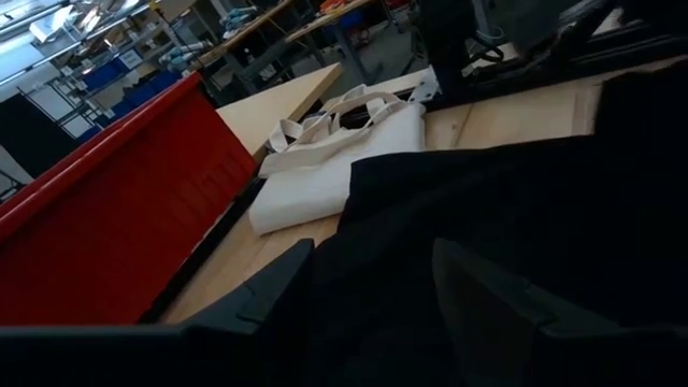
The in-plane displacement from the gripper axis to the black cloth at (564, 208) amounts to 18 cm to the right and 6 cm down.
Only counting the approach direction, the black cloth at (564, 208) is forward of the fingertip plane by 19 cm.
